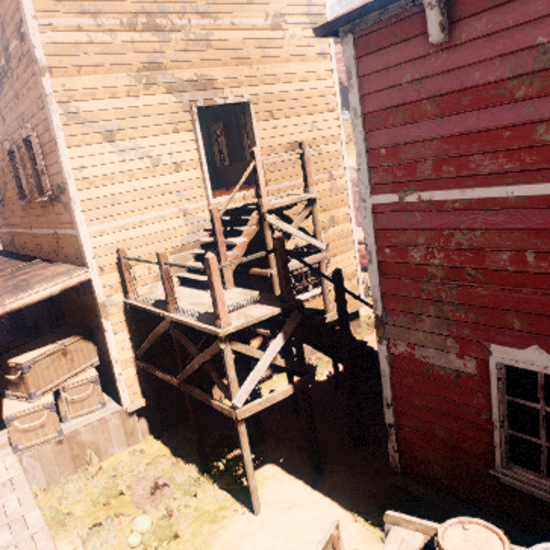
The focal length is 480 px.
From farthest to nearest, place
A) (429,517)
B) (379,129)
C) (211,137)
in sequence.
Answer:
(211,137)
(429,517)
(379,129)

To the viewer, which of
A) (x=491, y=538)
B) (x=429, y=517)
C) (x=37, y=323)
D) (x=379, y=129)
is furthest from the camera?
(x=37, y=323)

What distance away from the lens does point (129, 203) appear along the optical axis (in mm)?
10234

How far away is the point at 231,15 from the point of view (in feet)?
37.7

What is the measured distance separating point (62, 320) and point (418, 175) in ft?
36.2

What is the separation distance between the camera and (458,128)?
208 inches

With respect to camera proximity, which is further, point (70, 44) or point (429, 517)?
point (70, 44)

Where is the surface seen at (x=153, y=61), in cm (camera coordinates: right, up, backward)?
(-266, 463, -1033)

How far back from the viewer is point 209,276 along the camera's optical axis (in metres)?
7.23

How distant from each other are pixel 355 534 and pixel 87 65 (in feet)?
32.0

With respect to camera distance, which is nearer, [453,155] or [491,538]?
[491,538]

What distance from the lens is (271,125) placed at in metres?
12.5

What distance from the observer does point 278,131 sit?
1268 centimetres

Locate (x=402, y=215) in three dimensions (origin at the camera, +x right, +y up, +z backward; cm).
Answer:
(150, 71, -609)

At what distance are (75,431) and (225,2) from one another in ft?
33.7

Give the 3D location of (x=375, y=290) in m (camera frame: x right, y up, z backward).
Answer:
(1.30, -0.21, -6.69)

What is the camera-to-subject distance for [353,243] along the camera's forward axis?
48.7 ft

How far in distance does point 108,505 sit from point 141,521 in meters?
1.30

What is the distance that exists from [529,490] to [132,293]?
24.9 feet

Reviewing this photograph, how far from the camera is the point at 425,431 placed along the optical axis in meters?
6.72

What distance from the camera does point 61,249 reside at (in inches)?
437

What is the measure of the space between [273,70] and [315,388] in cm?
810

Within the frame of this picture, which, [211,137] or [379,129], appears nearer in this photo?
[379,129]
